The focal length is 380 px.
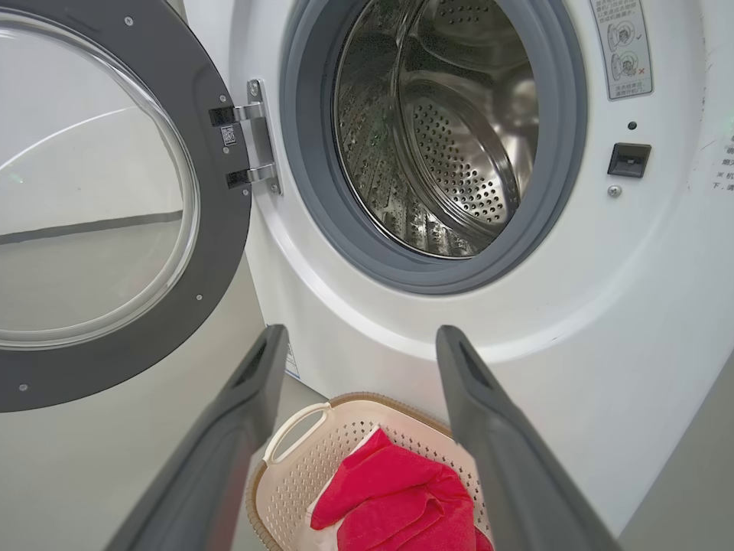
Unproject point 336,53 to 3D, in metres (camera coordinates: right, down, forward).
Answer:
(-0.040, -0.274, 0.483)

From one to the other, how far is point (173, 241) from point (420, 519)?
451 mm

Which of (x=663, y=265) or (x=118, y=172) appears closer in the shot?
(x=663, y=265)

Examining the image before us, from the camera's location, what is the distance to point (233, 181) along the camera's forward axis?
19.75 inches

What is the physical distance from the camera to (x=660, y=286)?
0.920 feet

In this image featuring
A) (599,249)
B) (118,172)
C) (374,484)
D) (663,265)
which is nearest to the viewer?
(663,265)

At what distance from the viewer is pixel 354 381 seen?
23.68 inches

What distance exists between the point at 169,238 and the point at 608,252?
0.465 m

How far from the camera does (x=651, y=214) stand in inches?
11.08

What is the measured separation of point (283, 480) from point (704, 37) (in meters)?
0.565

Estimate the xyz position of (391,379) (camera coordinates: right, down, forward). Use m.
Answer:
(0.033, 0.149, 0.532)

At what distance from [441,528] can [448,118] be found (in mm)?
684

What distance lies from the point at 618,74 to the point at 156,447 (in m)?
0.826

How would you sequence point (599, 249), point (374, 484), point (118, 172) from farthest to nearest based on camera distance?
point (374, 484)
point (118, 172)
point (599, 249)

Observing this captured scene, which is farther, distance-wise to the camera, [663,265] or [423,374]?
[423,374]

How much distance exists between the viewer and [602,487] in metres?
0.382

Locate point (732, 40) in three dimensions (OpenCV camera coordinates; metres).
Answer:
(0.200, -0.129, 0.212)

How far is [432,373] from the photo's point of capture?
0.474 metres

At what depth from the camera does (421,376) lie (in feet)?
1.603

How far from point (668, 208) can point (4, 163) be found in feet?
1.822

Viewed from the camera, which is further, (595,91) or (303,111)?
(303,111)

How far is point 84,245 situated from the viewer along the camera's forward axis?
401mm

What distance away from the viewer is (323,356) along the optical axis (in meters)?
0.630
